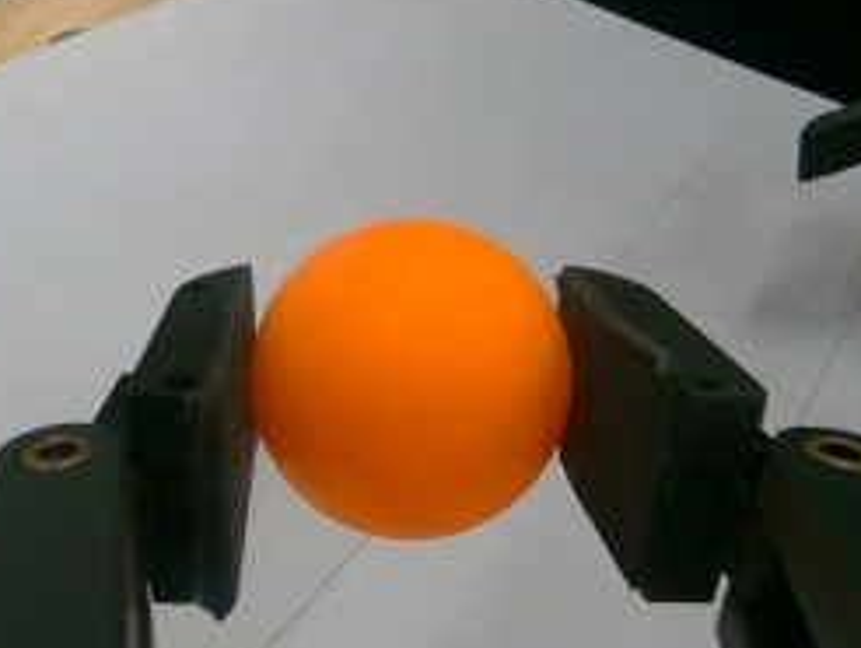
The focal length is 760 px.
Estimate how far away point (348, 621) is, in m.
0.215
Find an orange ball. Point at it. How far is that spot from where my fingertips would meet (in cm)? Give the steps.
Where the fingertips would meet: at (390, 363), depth ~ 10.8 cm
Orange ball: at (411, 387), depth ~ 9.0 cm
Forward = object depth - fingertip depth = 9.0 - 10.8 = -1.8 cm
Right of the fingertips ~ 0.2 cm
Down from the fingertips ~ 0.4 cm
Total distance = sqrt(forward**2 + right**2 + down**2) = sqrt((-1.8)**2 + 0.2**2 + 0.4**2) = 1.9 cm
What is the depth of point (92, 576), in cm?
6.1
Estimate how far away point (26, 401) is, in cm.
25.1
